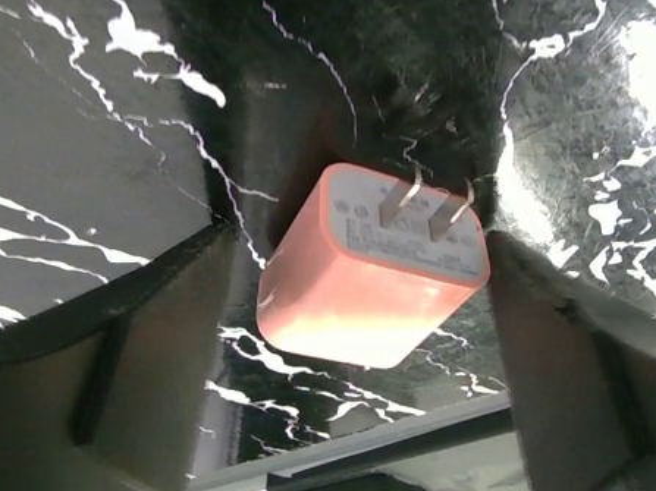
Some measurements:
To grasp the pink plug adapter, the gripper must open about 49mm.
